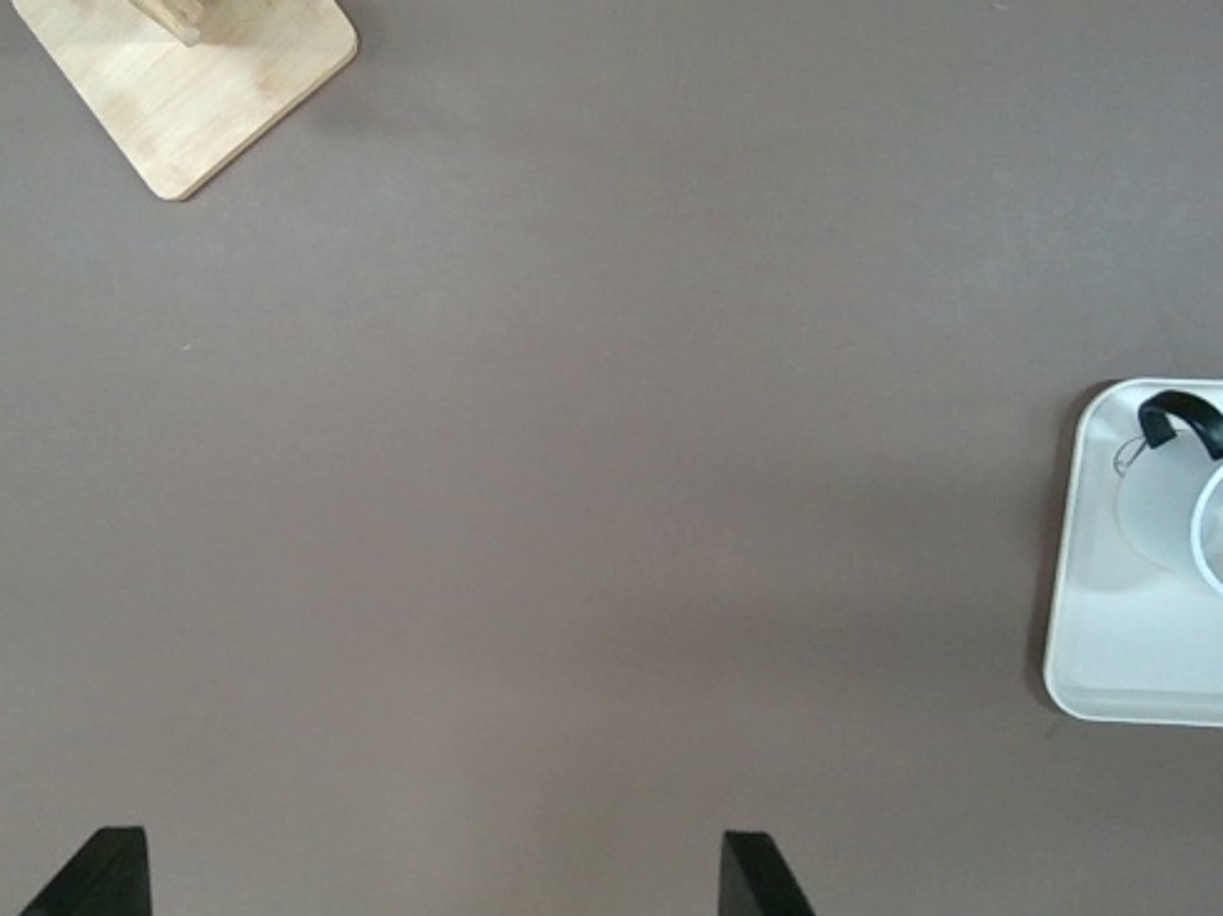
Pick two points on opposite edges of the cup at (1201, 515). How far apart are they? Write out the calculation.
Physical size ≈ 10.0 cm
Endpoints: (1201, 400), (1201, 580)
Size in pixels = 580 - 400 = 180 px
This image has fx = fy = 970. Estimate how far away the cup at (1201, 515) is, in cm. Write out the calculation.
Distance from the camera = focal length · physical size / size in pixels = 970 · 10.0 / 180 = 53.9 cm
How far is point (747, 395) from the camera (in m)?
0.61
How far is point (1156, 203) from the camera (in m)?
0.57
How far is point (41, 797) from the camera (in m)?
0.70
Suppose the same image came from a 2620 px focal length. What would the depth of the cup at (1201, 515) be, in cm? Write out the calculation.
Distance from the camera = focal length · physical size / size in pixels = 2620 · 10.0 / 180 = 145.6 cm
